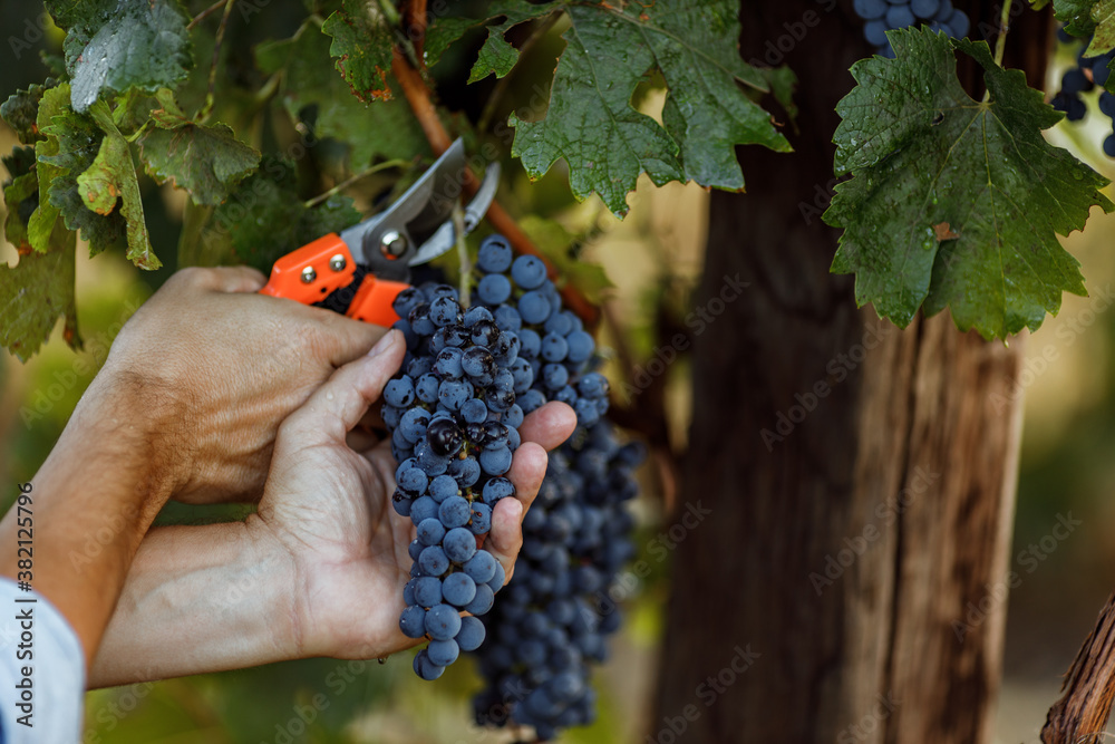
The real-world distance between the metal shear blade at (420, 218) and the grape bunch at (473, 430) is approximately 4.6 inches.
The z-distance from the camera to the pruning shears is 18.3 inches.
The nearer to the camera, of the grape bunch at (473, 430) and the metal shear blade at (420, 218), is the grape bunch.
Straight-line distance, the point at (304, 639) to the pruning shears at (385, 244): 6.6 inches.
From the lens, the point at (594, 110) is about 16.9 inches away.
